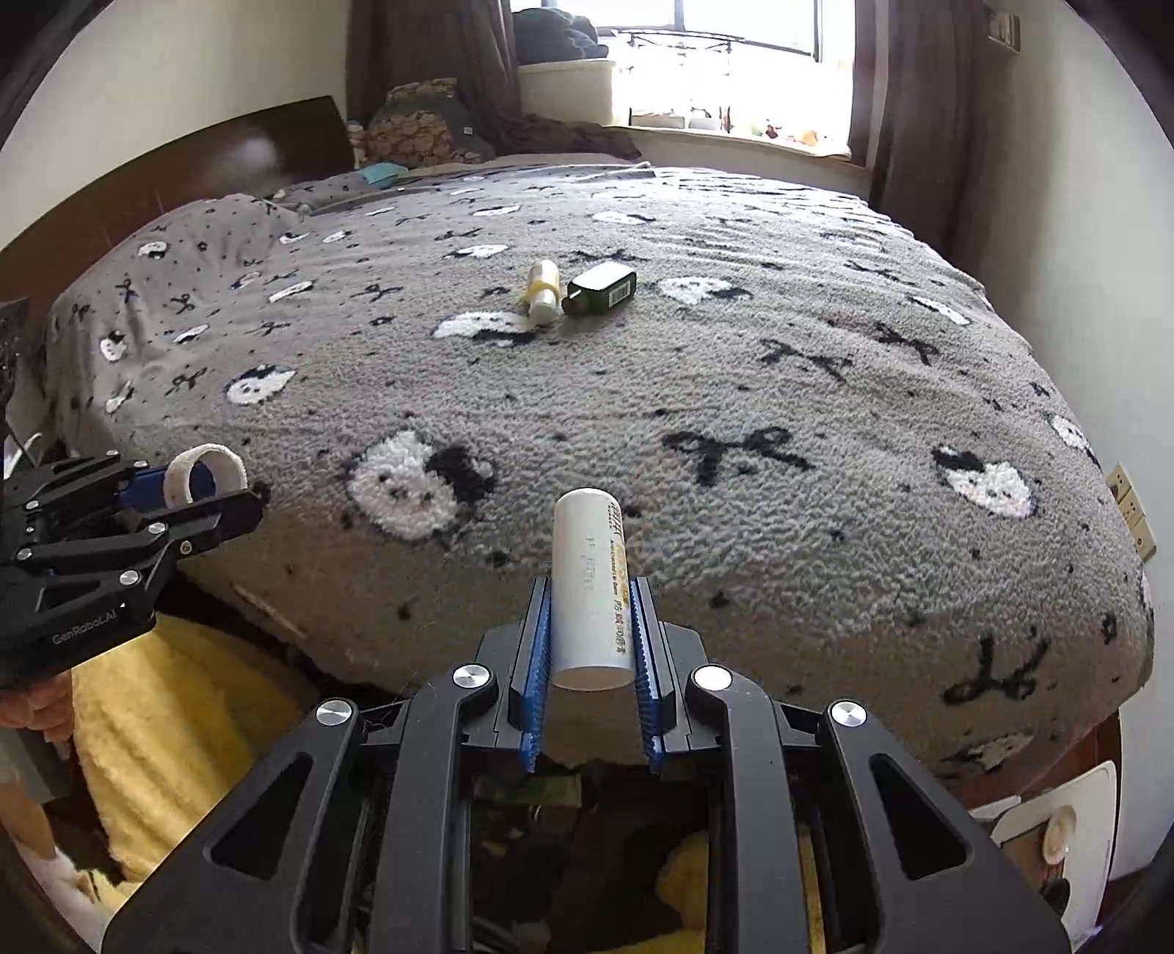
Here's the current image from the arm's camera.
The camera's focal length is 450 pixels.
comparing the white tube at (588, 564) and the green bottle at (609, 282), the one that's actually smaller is the white tube.
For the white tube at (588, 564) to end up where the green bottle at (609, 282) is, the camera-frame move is 2.1 cm to the right, 19.9 cm up and 26.7 cm forward.
